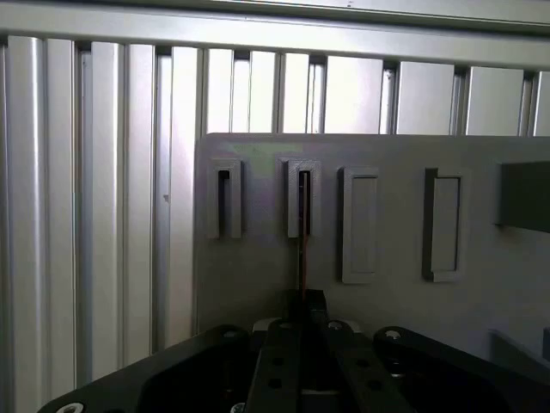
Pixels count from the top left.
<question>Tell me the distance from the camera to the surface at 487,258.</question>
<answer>182 millimetres</answer>
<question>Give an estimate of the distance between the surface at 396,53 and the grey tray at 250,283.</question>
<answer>143 millimetres</answer>
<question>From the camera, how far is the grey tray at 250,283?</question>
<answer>175 millimetres</answer>
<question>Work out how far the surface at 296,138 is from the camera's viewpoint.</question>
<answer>170 millimetres</answer>
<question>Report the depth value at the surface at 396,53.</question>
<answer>178 millimetres</answer>
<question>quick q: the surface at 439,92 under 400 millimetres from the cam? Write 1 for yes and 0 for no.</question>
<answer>1</answer>
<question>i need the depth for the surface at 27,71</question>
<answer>168 millimetres</answer>
